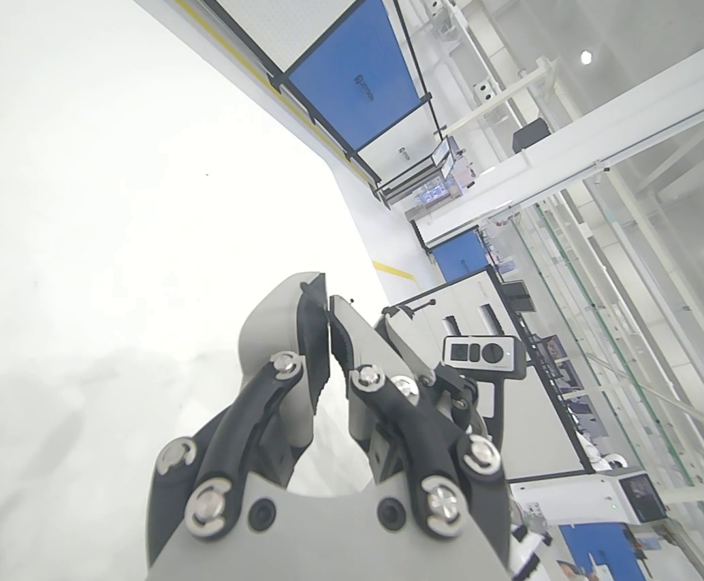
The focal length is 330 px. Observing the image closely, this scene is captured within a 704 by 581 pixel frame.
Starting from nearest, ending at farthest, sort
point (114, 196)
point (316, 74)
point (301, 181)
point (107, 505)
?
point (107, 505), point (114, 196), point (301, 181), point (316, 74)

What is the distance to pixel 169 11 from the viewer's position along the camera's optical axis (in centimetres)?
133.5

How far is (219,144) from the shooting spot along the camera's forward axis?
1.158 feet

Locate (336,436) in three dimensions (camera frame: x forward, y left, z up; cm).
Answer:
(31.5, 1.7, -15.2)

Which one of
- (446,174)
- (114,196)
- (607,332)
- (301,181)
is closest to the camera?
(114,196)

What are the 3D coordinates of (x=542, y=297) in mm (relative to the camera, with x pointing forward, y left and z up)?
(5156, -3038, -109)

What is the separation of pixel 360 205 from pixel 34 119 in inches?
117.38

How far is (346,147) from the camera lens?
3268 mm

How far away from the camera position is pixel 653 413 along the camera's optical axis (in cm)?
439.9

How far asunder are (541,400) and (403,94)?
2.83 meters

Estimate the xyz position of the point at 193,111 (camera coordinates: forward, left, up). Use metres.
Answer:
(0.332, 0.178, 0.200)

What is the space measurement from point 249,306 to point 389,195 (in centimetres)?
405.6

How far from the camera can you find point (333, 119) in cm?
281.5

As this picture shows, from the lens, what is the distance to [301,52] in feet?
6.91

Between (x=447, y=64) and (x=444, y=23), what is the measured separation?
2.093 ft

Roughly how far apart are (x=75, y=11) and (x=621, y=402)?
246.59 inches

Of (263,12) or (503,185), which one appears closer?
(263,12)

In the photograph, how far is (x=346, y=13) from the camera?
199.5cm

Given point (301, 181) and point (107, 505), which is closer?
point (107, 505)

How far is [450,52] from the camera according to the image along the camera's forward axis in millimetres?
5276

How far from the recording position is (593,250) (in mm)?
5024

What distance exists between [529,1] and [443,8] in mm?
1249

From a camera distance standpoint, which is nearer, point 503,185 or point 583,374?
point 503,185
